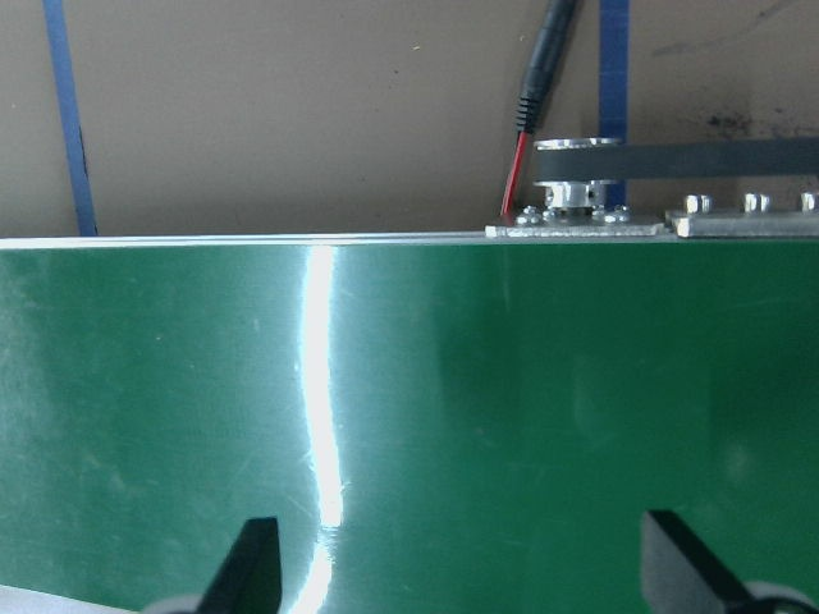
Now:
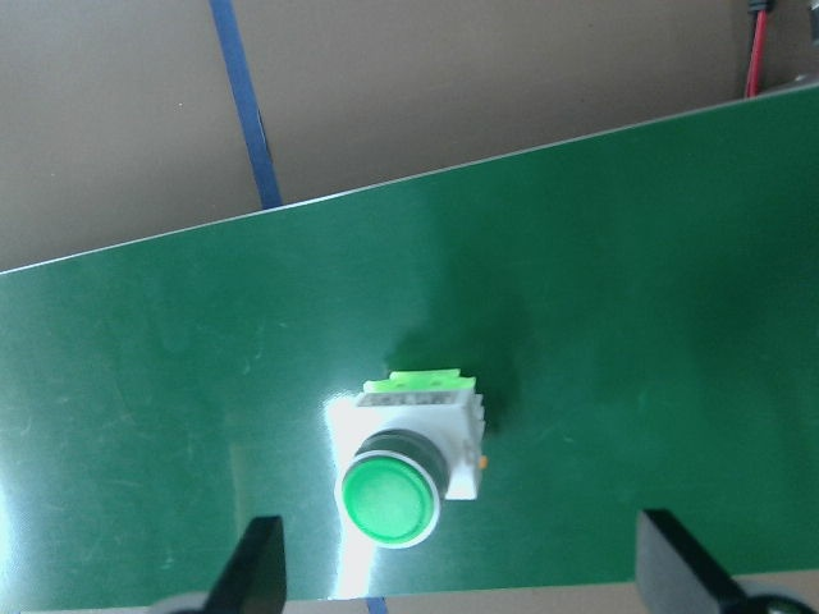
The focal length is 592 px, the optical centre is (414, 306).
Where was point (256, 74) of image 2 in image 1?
[81, 90]
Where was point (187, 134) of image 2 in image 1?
[17, 133]
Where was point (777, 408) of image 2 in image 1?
[414, 517]
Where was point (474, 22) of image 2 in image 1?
[275, 84]
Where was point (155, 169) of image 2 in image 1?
out of view
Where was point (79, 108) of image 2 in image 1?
out of view
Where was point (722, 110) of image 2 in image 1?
[388, 245]
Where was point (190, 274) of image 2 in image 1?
out of view
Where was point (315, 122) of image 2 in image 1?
[128, 146]
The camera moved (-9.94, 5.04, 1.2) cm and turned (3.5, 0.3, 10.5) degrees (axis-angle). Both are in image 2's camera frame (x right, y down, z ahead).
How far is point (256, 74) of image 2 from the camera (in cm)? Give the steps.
Match in image 1: (81, 90)
Lens distortion: small
Corrected for the turn = (81, 90) rotated by (-3.5, -0.3, -10.5) degrees = (53, 192)
Parallax in x = 53 - 256 = -203 px
Pixels from centre = 53 - 414 = -361 px
Depth = (focal length * move right - pixels from centre * move ahead) / parallax = (592 * (-9.94) - (-361) * 1.2) / (-203) = (-5884.48 - (-433.2)) / (-203) = -5451.28 / (-203) = 26.9 cm
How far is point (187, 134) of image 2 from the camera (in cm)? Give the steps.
Match in image 1: (17, 133)
Lens distortion: small
Corrected for the turn = (17, 133) rotated by (-3.5, -0.3, -10.5) degrees = (-4, 245)
Parallax in x = -4 - 187 = -191 px
Pixels from centre = -4 - 414 = -418 px
Depth = (focal length * move right - pixels from centre * move ahead) / parallax = (592 * (-9.94) - (-418) * 1.2) / (-191) = (-5884.48 - (-501.6)) / (-191) = -5382.88 / (-191) = 28.2 cm
